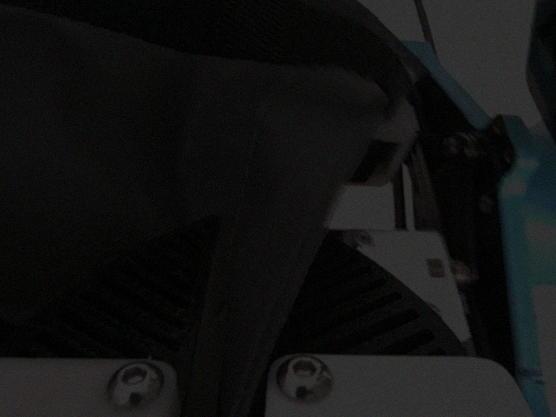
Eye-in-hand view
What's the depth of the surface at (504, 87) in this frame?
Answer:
650mm
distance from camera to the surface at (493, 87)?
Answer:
631mm
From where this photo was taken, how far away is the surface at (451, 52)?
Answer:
577mm
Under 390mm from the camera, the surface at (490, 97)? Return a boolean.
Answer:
false
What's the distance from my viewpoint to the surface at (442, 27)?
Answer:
572mm
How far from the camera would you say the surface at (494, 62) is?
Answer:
641mm
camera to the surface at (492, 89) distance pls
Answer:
628mm
